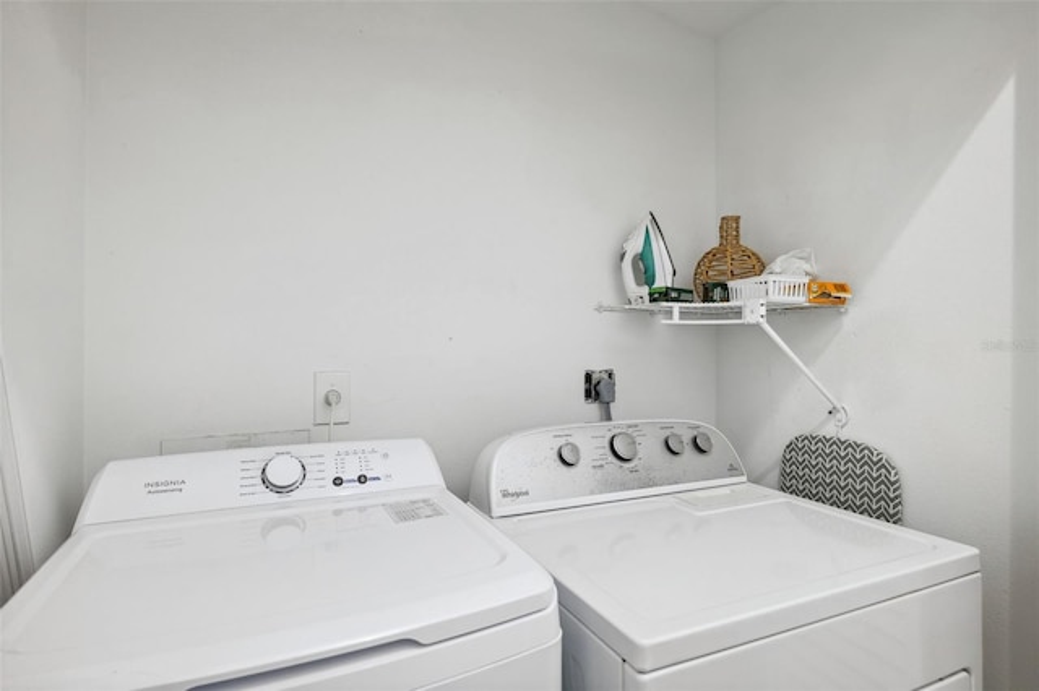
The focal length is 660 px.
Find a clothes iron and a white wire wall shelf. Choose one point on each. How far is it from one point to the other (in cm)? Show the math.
Clothes iron: pixel (645, 261), depth: about 186.4 cm
White wire wall shelf: pixel (739, 315), depth: about 197.0 cm
Gap in the image plane: about 33.3 cm
Depth gap = 197.0 - 186.4 = 10.6 cm
Distance = sqrt(gap in the image plane^2 + depth gap^2) = sqrt(33.3^2 + 10.6^2) = 34.9 cm
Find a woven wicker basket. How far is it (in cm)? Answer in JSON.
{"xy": [726, 258], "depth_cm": 189.4}
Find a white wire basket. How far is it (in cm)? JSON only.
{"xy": [770, 289], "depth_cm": 166.7}
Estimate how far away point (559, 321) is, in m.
1.889
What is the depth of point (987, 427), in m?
1.453
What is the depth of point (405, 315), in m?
1.693
